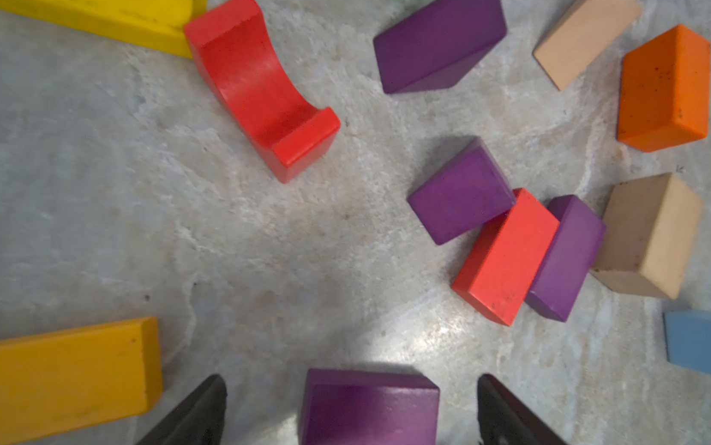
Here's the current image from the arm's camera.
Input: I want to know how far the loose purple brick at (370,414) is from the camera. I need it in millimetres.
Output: about 119 mm
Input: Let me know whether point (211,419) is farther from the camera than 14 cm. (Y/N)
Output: N
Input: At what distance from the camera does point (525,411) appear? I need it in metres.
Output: about 0.074 m
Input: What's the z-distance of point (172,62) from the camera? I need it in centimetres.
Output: about 12.2 cm
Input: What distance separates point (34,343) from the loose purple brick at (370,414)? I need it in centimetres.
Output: about 11.9 cm
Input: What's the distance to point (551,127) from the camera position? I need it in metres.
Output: about 0.175 m
